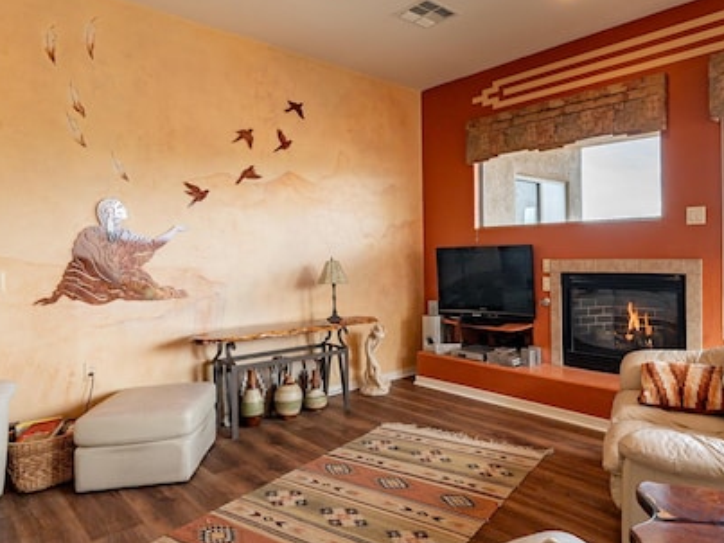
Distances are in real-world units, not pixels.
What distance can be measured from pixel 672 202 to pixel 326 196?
292cm

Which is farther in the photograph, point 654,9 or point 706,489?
point 654,9

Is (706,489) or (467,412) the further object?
(467,412)

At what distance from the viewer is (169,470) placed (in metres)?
2.78

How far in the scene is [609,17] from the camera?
2991mm

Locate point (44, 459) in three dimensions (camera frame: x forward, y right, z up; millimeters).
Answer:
(2848, -1674, -1016)

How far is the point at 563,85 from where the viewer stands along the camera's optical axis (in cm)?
352

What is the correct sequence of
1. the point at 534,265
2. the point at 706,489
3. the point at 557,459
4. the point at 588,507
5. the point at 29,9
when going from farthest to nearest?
the point at 534,265, the point at 29,9, the point at 557,459, the point at 588,507, the point at 706,489

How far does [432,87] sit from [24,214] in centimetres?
361

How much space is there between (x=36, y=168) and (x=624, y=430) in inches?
145

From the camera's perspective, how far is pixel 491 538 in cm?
200

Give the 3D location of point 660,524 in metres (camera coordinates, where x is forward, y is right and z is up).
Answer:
(1.08, 0.79, -0.66)

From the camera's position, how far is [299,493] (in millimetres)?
2562

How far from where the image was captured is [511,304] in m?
3.95

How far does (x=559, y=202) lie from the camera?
384 centimetres

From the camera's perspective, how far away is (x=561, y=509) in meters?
2.14

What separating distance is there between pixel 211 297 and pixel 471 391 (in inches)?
90.9

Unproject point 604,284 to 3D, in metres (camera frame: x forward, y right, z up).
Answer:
(3.34, 1.98, -0.11)

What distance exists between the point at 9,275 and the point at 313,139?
232 cm

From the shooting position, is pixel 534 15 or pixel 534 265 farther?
pixel 534 265

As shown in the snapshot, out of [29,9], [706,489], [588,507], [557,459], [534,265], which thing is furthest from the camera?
[534,265]

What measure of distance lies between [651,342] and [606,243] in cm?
83

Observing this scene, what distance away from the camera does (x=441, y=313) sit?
4515mm
